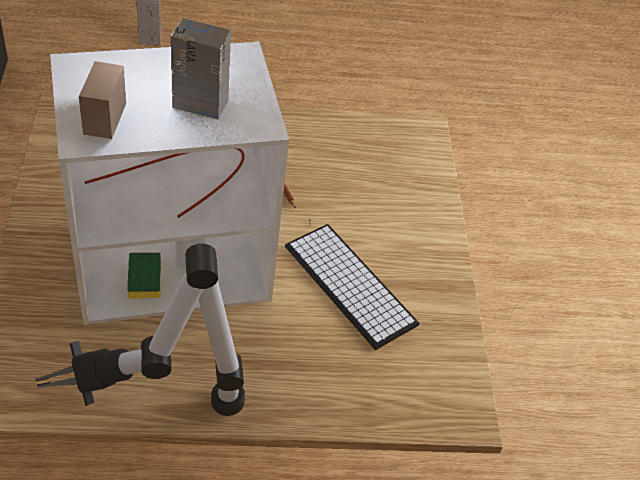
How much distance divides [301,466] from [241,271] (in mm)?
702

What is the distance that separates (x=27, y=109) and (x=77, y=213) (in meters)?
1.661

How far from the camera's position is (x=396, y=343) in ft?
6.881

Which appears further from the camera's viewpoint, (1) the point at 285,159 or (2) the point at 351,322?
(2) the point at 351,322

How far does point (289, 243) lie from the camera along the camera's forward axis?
224.2 cm

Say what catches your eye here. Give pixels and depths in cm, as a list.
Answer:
- keyboard [352, 286]: 217.1 cm
- sponge [144, 275]: 209.5 cm

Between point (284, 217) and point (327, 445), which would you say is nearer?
point (327, 445)

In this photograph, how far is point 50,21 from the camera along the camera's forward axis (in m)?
3.760

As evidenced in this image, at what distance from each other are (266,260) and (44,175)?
656 mm

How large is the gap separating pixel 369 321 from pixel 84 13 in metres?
2.316

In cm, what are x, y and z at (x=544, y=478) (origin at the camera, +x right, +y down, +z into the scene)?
(64.0, 68.0, 263.2)

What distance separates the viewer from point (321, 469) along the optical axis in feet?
8.458

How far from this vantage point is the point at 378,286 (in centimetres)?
217.9

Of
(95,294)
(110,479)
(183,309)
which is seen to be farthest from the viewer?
(110,479)

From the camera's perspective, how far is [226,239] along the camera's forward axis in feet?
7.324

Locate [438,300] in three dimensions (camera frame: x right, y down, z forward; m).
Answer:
(0.281, 0.144, 2.192)

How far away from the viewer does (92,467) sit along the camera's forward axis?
251.1 centimetres

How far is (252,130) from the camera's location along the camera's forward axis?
1.763 meters
